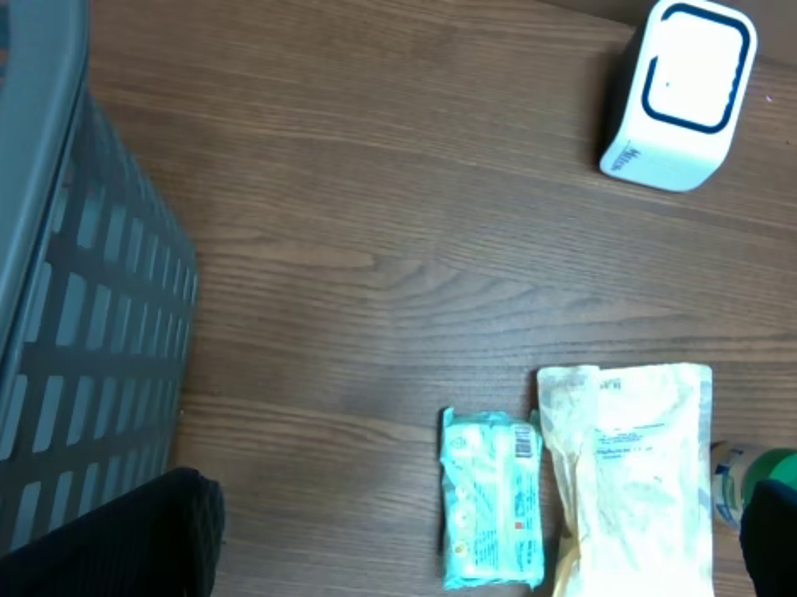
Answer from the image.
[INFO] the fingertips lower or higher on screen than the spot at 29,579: Higher
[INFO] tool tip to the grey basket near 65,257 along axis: 10 centimetres
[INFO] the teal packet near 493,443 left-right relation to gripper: Right
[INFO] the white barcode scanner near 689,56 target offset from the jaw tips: Right 16 centimetres, up 6 centimetres and forward 38 centimetres
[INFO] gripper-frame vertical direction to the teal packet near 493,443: Down
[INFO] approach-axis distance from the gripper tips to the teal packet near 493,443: 25 centimetres
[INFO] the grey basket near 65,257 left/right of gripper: Left
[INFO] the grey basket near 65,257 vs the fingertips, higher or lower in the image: Higher
